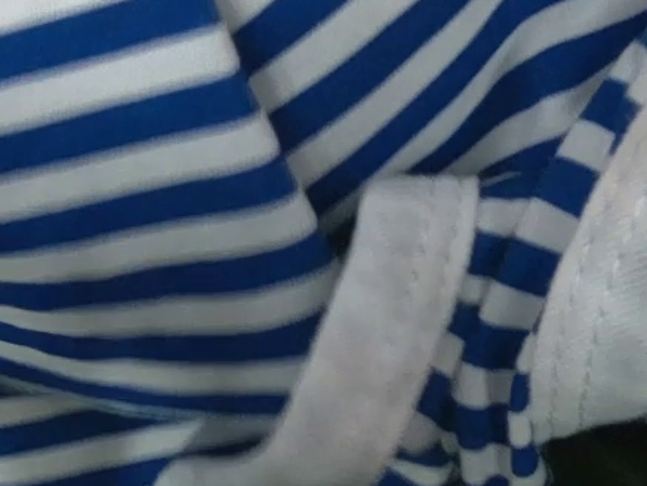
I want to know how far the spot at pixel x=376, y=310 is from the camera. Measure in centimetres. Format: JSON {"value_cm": 11.4}
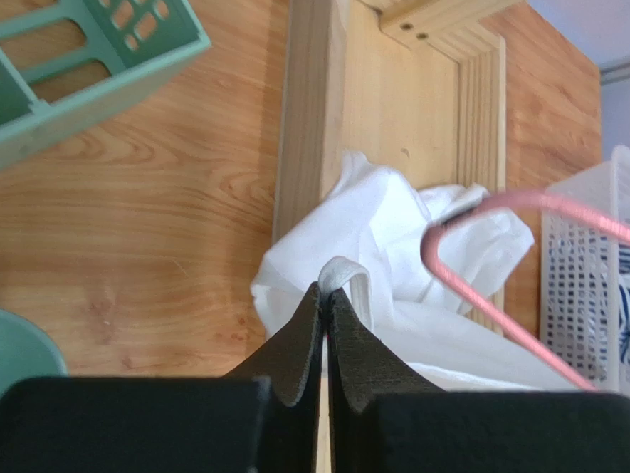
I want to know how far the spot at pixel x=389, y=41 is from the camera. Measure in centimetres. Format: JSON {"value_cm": 42.5}
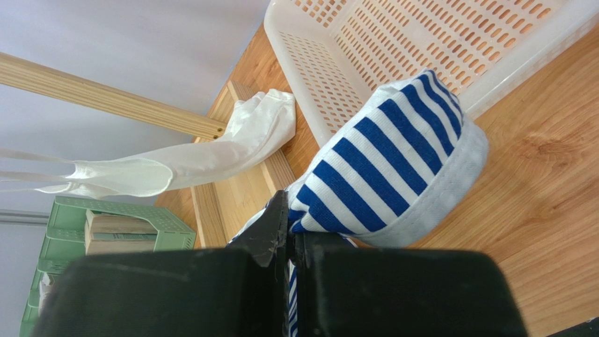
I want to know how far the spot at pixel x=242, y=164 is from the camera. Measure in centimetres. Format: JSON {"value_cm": 47.0}
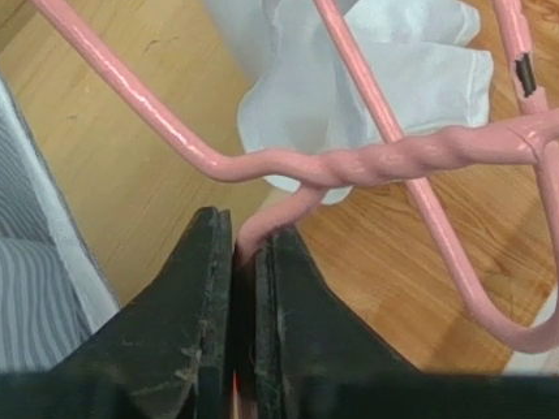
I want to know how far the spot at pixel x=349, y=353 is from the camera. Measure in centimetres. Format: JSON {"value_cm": 8.6}
